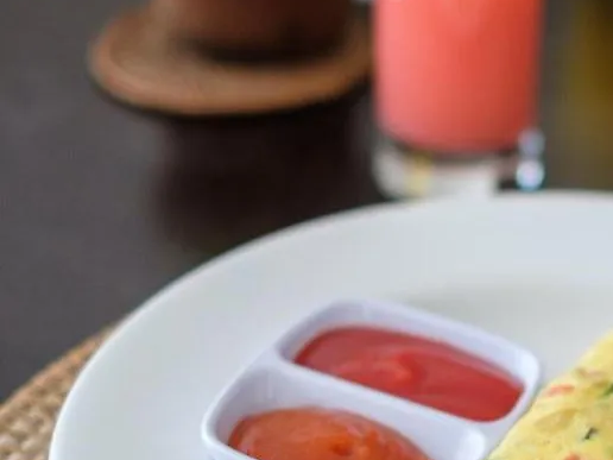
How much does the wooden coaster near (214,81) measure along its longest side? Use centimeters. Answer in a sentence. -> At full length, the wooden coaster near (214,81) measures close to 10.8 cm.
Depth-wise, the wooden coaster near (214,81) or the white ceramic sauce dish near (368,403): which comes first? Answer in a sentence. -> In the depth comparison of the wooden coaster near (214,81) and the white ceramic sauce dish near (368,403), the closer one is the white ceramic sauce dish.
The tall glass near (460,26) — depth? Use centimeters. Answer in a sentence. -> From the viewpoint of this photo, the tall glass near (460,26) is 98.6 cm away.
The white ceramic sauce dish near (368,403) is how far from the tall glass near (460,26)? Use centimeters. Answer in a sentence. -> The distance from the tall glass near (460,26) to the white ceramic sauce dish near (368,403) is 20.7 cm.
